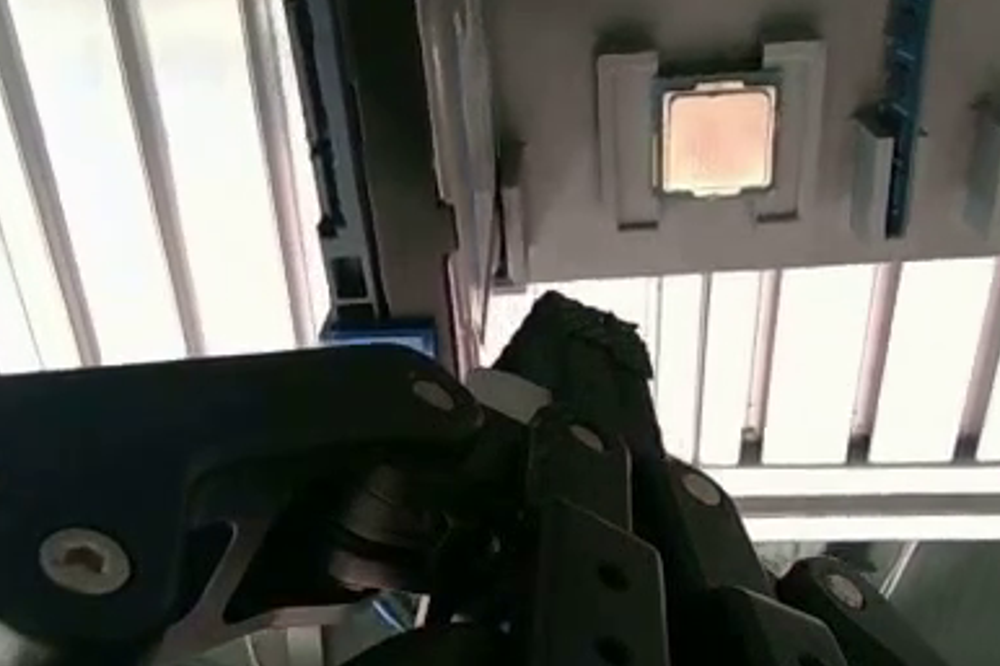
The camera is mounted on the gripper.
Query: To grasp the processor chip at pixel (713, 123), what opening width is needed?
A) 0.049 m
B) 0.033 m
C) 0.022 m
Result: B)
